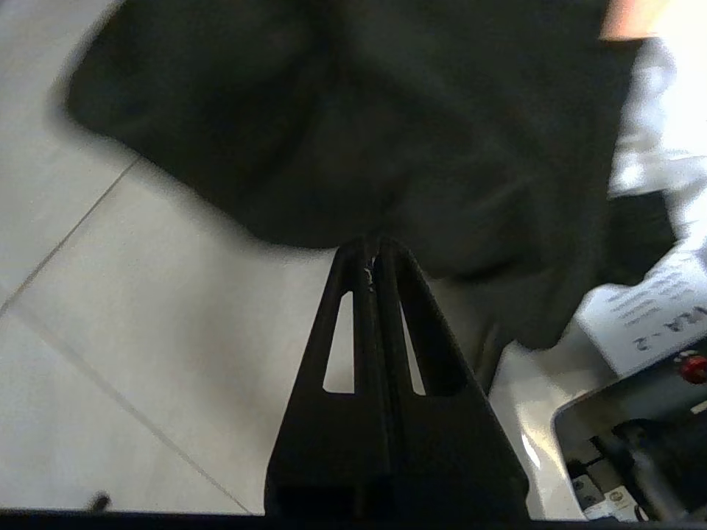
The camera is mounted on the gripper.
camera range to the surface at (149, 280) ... 71 centimetres
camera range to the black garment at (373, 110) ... 27 centimetres
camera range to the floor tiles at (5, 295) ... 72 centimetres
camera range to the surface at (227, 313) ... 72 centimetres
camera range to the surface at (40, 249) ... 70 centimetres
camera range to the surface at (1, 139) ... 65 centimetres
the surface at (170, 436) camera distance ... 79 centimetres
